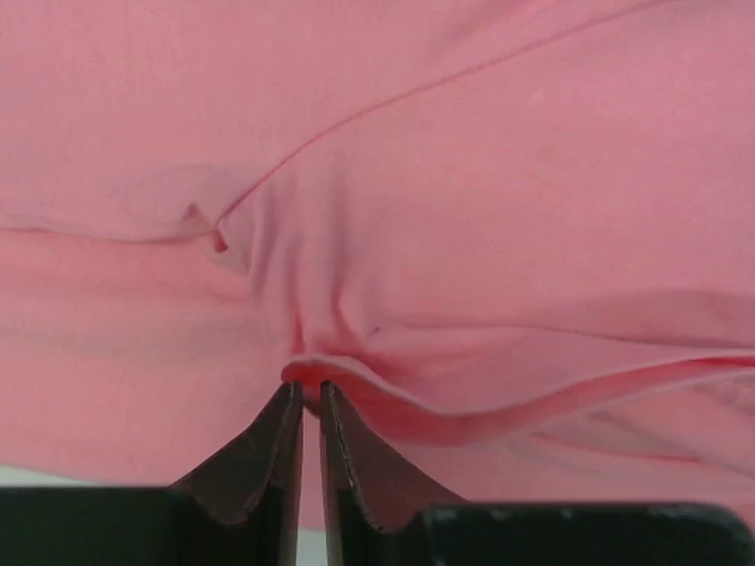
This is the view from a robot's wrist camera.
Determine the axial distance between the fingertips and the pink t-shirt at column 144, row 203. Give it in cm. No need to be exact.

about 6 centimetres

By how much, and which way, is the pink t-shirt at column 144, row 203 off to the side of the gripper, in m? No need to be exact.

left by 0.05 metres

